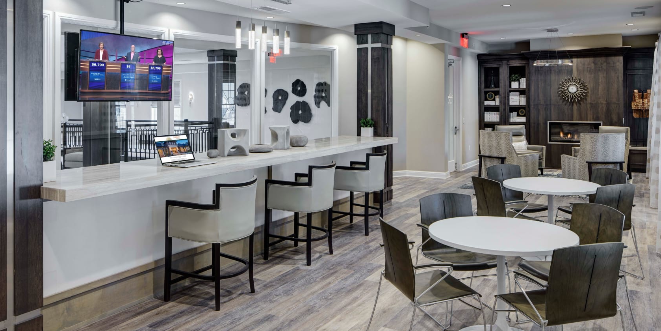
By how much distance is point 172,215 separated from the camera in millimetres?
3608

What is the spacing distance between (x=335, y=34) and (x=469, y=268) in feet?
20.6

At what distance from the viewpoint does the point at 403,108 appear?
9977mm

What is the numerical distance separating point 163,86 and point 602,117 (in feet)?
29.7

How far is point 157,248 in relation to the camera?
3.78 meters

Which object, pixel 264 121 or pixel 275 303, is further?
pixel 264 121

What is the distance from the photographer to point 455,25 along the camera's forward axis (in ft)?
31.5

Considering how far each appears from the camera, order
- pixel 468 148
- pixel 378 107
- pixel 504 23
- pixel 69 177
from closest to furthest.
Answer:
1. pixel 69 177
2. pixel 378 107
3. pixel 504 23
4. pixel 468 148

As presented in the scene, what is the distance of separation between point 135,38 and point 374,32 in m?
3.11

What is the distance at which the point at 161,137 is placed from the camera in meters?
3.77

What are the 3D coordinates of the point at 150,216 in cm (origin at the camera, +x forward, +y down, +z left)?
(370, 36, 126)

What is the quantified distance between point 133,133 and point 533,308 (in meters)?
5.47

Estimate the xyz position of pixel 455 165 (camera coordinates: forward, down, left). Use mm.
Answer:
(11390, 9, -2668)

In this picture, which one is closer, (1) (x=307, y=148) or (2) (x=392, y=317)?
(2) (x=392, y=317)

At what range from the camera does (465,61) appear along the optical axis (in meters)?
11.6

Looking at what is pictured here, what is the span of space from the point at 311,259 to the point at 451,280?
201 cm

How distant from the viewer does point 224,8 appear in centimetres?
697

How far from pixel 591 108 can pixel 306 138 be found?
8352mm

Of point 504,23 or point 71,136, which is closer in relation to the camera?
point 71,136

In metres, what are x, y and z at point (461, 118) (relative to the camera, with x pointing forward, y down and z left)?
(11.47, -0.99, -2.81)

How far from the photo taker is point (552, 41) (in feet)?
37.9

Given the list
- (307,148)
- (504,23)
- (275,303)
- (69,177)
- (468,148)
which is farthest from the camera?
(468,148)

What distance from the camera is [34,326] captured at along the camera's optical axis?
2.87 m
